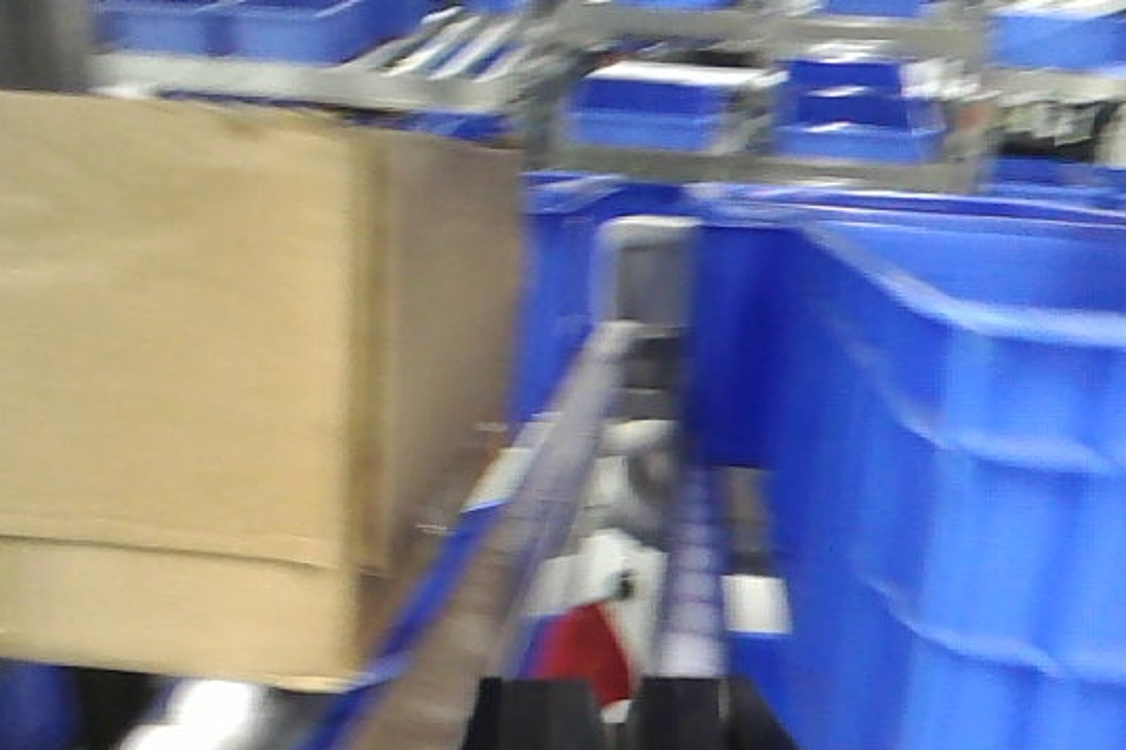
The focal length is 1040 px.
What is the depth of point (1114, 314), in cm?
60.3
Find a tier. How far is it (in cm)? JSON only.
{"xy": [1032, 526], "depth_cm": 24.7}
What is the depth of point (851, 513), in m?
0.318
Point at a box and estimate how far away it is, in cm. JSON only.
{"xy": [190, 360], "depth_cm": 32.7}
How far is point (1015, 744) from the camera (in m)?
0.262
